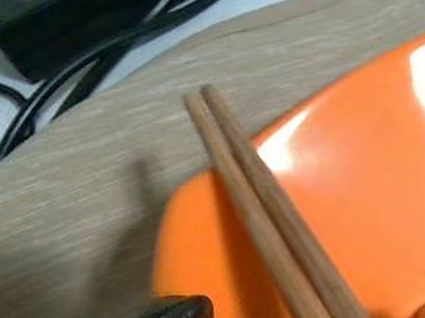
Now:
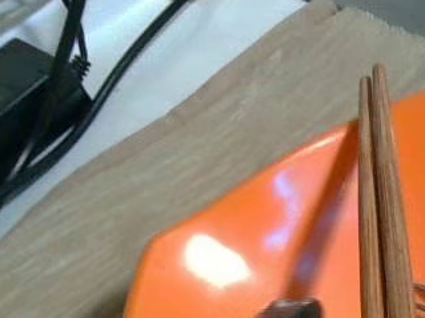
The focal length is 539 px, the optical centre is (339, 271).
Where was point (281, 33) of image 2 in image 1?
out of view
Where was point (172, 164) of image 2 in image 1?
[310, 44]
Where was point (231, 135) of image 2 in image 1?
[379, 28]
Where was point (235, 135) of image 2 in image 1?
[384, 29]
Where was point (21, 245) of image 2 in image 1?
[142, 87]
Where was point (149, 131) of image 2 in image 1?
[296, 3]
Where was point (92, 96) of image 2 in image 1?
out of view
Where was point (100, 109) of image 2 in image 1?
out of view
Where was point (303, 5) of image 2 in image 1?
out of view
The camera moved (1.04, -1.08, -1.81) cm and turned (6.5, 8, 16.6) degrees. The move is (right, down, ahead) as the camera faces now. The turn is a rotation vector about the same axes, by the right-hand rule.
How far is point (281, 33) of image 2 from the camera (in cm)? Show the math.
In image 1: out of view, so can't triangulate
Estimated depth ≈ 32.8 cm
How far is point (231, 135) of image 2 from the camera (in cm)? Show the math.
In image 1: (379, 28)
Lens distortion: small
Without the rotation = (379, 28) rotated by (-6.5, -8, -16.6) degrees = (244, 105)
Parallax in y = 105 − 135 = -30 px
Pixels from centre = 105 − 271 = -166 px
Depth = (focal length × move down − pixels from centre × move ahead) ÷ parallax = (539 × (-1.08) − (-166) × (-1.81)) ÷ (-30) = (-582.12 − 300.46) ÷ (-30) = -882.58 ÷ (-30) = 29.4 cm
